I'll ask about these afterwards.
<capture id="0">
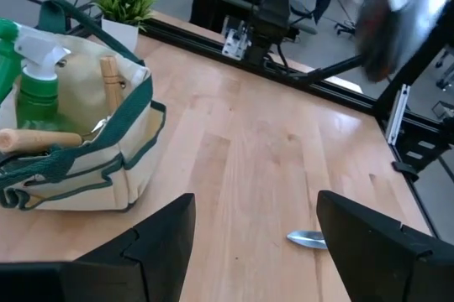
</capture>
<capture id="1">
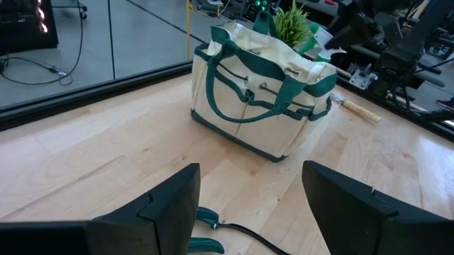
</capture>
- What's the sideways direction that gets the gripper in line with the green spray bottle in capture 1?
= right
